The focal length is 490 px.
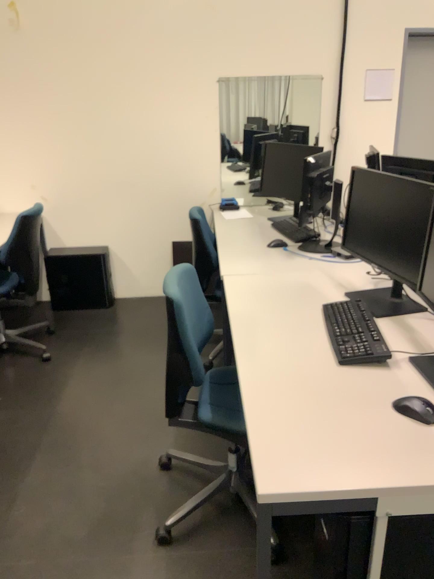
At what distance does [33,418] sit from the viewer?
98.7 inches

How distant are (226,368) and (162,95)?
2306 millimetres

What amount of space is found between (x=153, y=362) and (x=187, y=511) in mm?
1276

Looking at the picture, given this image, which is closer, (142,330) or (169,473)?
(169,473)

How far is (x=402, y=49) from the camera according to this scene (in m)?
3.68

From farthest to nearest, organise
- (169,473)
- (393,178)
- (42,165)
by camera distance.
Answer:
(42,165) → (169,473) → (393,178)

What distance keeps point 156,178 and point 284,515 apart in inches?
106

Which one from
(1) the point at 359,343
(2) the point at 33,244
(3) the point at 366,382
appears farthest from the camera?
(2) the point at 33,244

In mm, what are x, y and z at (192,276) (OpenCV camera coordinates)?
(-90, -27, 1825)

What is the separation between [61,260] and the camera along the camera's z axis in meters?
3.71

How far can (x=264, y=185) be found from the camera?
347 cm

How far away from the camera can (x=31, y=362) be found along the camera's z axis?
3.06 m

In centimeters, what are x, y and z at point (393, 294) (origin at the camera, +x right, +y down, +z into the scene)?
(72, 4, 198)

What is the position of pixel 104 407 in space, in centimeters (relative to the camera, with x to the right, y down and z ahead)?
(-60, 66, 258)

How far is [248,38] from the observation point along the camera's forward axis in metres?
3.45

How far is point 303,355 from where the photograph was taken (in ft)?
5.17

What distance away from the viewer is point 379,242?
1861 millimetres

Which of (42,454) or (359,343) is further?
(42,454)

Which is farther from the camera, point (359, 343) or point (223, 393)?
point (223, 393)

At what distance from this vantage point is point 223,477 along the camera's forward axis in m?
1.99

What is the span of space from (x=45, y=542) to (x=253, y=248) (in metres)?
1.71

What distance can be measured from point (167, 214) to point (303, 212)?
1136 mm

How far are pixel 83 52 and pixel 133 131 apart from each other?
2.03 ft
